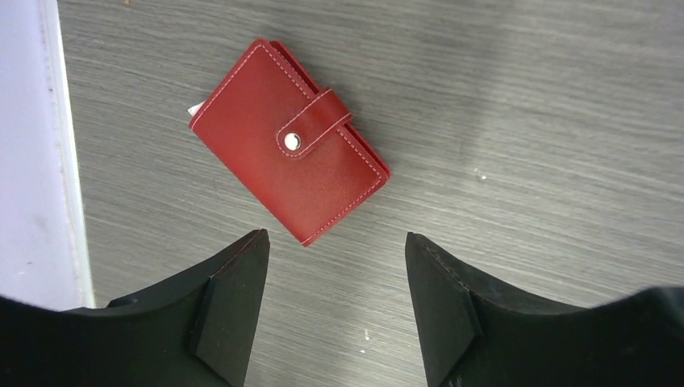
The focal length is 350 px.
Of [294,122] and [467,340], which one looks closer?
[467,340]

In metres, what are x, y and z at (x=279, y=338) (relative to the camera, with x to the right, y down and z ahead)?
(-0.051, 0.117, 0.283)

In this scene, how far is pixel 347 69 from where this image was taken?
196 millimetres

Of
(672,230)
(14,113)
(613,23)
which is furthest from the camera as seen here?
(14,113)

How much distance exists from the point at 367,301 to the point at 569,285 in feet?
0.426

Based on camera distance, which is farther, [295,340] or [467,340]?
[295,340]

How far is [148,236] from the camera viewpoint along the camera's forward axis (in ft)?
0.901

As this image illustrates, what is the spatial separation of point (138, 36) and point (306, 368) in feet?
0.898

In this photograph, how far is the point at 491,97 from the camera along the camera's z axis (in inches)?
7.29

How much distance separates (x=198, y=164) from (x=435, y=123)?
0.160 metres

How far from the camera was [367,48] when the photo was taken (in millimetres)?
190

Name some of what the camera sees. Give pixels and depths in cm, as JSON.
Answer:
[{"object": "red card holder", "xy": [285, 141], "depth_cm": 19.4}]

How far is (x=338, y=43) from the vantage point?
19.2 centimetres

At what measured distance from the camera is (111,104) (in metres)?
0.238

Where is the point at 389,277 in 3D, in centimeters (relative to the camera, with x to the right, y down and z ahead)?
(3.3, 5.7, 23.9)

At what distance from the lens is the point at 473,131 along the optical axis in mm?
193

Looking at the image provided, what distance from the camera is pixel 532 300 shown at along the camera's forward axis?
0.243 feet

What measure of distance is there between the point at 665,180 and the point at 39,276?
49.0 cm
